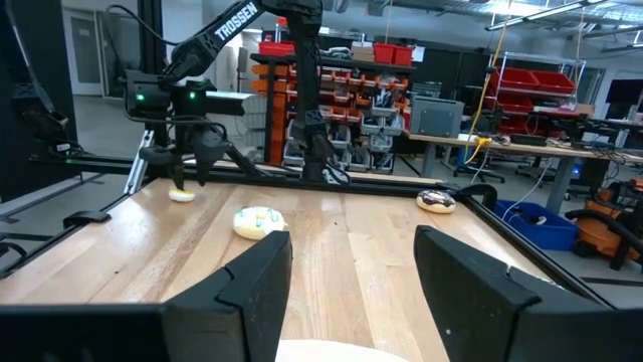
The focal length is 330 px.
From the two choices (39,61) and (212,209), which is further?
(39,61)

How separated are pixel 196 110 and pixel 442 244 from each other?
58.4 centimetres

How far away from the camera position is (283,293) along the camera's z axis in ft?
0.293

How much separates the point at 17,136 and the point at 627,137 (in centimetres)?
524.2

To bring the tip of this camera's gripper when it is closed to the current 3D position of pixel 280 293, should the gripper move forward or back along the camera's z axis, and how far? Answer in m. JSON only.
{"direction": "back", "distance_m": 0.023}

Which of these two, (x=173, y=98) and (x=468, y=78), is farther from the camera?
(x=468, y=78)

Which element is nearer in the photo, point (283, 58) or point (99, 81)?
point (283, 58)

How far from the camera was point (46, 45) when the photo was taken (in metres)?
2.302

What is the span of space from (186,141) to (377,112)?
1771 mm

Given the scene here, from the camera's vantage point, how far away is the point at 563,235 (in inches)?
92.59

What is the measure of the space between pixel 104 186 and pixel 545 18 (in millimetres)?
5539

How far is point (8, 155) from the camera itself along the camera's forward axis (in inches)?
86.44

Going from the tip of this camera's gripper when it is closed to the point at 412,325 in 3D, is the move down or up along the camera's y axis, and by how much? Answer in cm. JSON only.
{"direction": "down", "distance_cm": 13.7}

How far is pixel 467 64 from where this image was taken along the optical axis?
3456 mm

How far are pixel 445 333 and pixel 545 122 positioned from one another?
3820 millimetres

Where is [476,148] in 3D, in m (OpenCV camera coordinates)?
(1.065, -0.246, 2.242)

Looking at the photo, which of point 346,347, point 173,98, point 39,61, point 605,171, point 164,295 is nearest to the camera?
point 346,347

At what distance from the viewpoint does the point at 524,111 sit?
126.78 inches

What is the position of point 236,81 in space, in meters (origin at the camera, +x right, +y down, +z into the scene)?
(-1.205, -1.414, 4.490)

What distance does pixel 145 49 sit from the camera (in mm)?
630

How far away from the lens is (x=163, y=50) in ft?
2.096

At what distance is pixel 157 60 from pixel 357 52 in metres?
1.765

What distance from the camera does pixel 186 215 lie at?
0.555 meters

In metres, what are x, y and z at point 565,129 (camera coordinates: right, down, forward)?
(2.295, -0.518, 3.045)

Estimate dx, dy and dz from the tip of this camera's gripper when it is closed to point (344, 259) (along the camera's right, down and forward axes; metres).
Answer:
(0.020, 0.092, 0.363)

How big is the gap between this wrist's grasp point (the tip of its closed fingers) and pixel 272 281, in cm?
3.9

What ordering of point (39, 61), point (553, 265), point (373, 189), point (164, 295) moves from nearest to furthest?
1. point (164, 295)
2. point (553, 265)
3. point (373, 189)
4. point (39, 61)
